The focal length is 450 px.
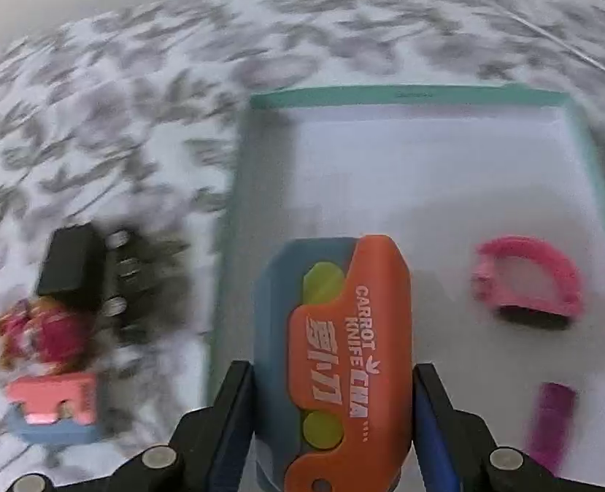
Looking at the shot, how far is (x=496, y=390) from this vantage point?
20.9 centimetres

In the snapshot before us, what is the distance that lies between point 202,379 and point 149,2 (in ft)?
1.420

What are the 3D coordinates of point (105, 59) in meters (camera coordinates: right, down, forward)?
(-0.204, -0.191, 0.402)

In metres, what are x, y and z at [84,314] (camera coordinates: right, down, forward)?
(-0.141, 0.044, 0.263)

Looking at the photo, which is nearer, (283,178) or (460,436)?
(460,436)

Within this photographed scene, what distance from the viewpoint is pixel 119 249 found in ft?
0.816

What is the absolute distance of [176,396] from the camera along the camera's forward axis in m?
0.234

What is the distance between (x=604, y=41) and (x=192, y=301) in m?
0.437

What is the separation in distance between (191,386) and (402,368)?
0.164 m

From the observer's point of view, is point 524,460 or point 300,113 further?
point 300,113

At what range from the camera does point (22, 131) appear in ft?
1.211

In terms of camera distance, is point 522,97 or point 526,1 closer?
point 522,97

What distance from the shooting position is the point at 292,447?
0.103 meters

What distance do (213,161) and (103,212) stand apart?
89 mm

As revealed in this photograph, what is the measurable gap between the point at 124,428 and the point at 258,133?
0.210 metres

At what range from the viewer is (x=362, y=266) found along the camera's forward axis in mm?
109

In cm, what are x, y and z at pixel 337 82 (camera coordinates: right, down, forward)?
(2.6, -12.7, 33.2)

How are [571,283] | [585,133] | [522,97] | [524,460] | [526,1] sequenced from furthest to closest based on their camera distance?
[526,1], [522,97], [585,133], [571,283], [524,460]

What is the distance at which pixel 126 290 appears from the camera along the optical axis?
0.782 feet

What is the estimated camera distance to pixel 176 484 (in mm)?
74

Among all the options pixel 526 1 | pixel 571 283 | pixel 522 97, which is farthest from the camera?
pixel 526 1

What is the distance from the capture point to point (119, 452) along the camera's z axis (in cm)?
22.1
